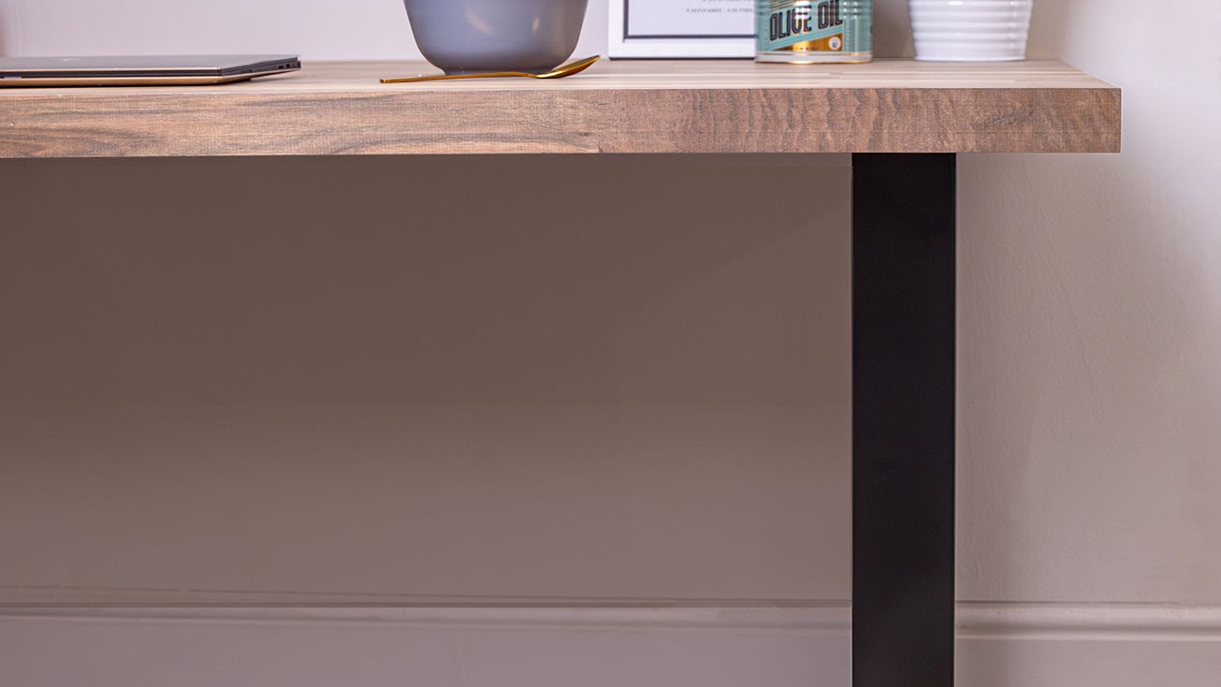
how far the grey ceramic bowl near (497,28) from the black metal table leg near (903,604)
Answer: 0.55 meters
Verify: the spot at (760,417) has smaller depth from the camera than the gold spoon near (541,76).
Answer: no
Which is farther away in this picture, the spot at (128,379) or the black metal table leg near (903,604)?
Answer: the spot at (128,379)
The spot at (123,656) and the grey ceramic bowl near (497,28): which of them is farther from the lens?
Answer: the spot at (123,656)
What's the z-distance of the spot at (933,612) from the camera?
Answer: 1.81 meters
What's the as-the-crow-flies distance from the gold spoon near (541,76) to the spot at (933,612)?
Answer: 0.52 meters
